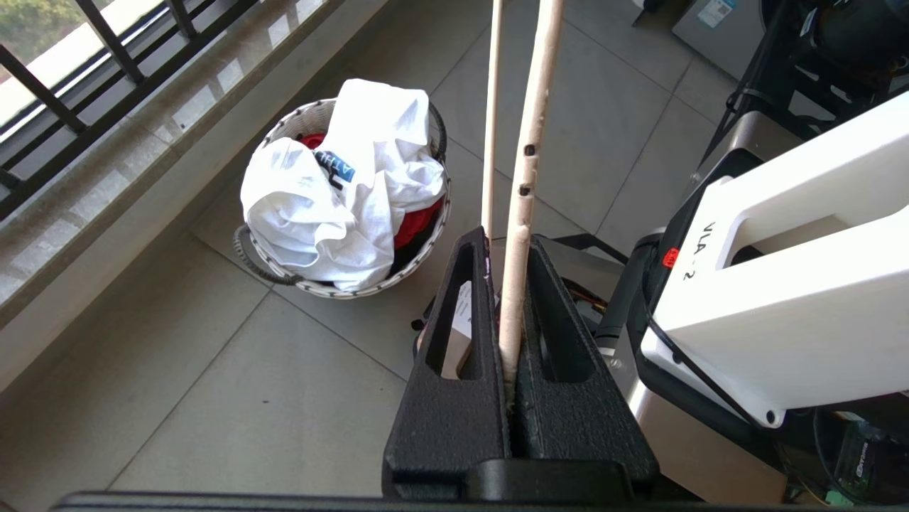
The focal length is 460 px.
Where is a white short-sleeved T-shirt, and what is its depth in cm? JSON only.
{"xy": [341, 199], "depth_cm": 75.9}
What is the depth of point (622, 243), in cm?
127.6
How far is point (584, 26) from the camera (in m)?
1.45
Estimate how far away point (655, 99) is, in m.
1.44
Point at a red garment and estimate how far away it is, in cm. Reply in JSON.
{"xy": [419, 220], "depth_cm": 81.2}
